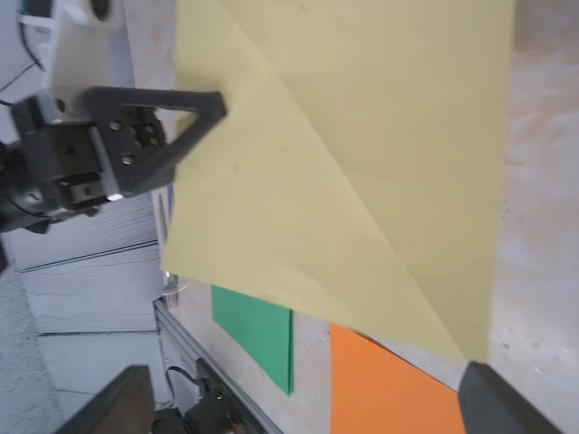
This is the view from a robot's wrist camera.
Measured against the claw, the held sheet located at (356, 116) lies right.
From the viewpoint of this photo, the held sheet is 17 centimetres away.
In the gripper's frame, the held sheet sits relative to its pointing line, up or down, at 4 centimetres up.
